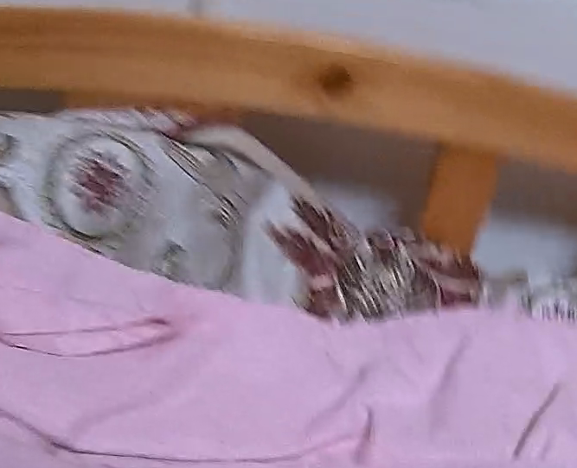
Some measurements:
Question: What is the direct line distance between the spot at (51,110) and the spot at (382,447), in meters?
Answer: 0.297

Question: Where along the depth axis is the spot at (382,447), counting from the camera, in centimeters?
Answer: 30.9

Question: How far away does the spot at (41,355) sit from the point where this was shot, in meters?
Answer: 0.264

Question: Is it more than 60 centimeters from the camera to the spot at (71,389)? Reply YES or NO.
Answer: NO

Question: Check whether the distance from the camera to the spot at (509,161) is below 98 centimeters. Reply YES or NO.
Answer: YES

